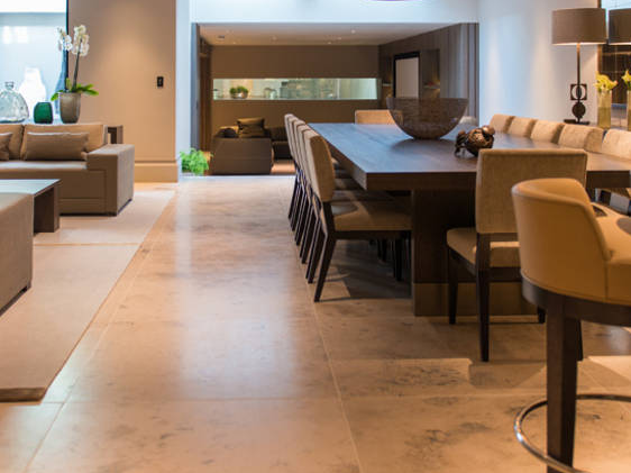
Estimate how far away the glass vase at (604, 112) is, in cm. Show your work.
Opposite edges: (605, 90), (604, 129)
True size ≈ 32.3 cm
Apparent size = √((605 − 604)² + (129 − 90)²) = 39 px
Focal length ≈ 790 px
Distance from the camera = focal length × true size ÷ apparent size = 790 × 32.3 ÷ 39 = 654.3 cm
